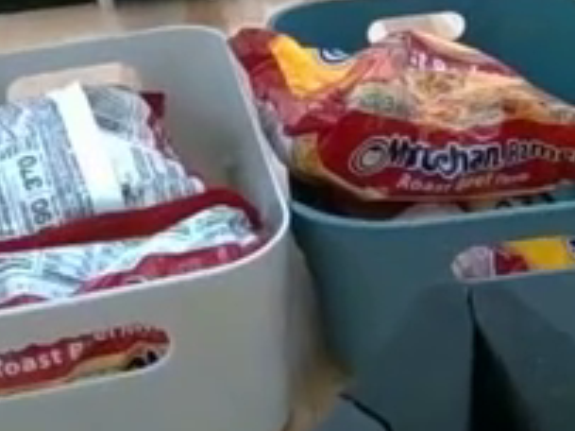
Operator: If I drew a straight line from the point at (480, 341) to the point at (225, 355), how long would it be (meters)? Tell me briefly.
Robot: Just about 0.208 meters.
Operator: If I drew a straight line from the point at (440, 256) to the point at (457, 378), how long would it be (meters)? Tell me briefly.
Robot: Just about 0.198 meters.
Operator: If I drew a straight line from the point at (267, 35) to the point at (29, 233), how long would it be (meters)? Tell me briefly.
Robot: Just about 0.119 meters.
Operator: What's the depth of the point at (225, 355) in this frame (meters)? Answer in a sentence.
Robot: The depth is 0.290 meters.
